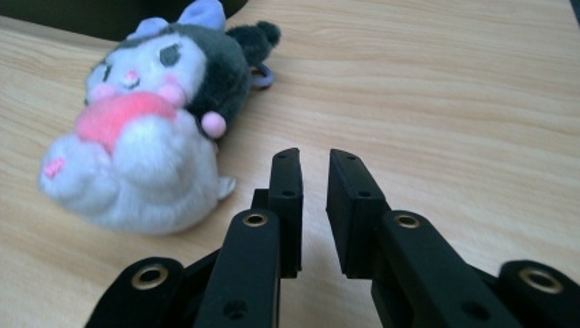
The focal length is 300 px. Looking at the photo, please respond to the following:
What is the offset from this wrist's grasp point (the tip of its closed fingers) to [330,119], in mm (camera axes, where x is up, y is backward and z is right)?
(31, -52, 14)

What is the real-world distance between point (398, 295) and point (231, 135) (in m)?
0.116

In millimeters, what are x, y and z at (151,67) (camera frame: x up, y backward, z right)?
(38, -116, -54)

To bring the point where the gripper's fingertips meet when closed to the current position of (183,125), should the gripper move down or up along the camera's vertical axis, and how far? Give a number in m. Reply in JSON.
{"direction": "up", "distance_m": 0.020}

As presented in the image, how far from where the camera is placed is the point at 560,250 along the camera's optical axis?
123 millimetres

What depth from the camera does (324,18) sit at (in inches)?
8.82

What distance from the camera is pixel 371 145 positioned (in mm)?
154

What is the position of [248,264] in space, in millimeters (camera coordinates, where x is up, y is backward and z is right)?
(-19, -57, -8)

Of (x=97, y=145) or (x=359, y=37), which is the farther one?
(x=359, y=37)

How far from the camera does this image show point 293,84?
18.1cm

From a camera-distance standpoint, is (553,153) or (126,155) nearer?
(126,155)

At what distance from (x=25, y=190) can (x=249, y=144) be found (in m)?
0.108

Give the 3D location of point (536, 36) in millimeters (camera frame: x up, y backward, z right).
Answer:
(90, -209, 175)

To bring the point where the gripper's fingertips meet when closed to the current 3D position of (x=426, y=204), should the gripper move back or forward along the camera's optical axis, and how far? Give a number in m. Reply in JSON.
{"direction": "forward", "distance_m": 0.023}

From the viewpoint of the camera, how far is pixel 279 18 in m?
0.224

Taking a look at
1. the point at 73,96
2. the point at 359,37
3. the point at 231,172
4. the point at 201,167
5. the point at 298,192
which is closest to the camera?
the point at 298,192

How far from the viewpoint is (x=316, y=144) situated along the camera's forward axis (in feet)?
0.508

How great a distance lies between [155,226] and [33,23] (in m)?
0.227

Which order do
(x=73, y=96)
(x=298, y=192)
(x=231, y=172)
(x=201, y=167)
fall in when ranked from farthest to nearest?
(x=73, y=96) > (x=231, y=172) > (x=201, y=167) > (x=298, y=192)

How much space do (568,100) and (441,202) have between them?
114 millimetres

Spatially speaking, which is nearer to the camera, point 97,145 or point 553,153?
point 97,145

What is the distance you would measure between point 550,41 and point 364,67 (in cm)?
13.6

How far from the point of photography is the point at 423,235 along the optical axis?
65 millimetres

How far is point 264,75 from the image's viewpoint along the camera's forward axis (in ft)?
0.584

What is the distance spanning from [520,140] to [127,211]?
0.187 m

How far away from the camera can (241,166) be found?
147mm

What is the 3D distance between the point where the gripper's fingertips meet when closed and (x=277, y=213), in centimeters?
4.0
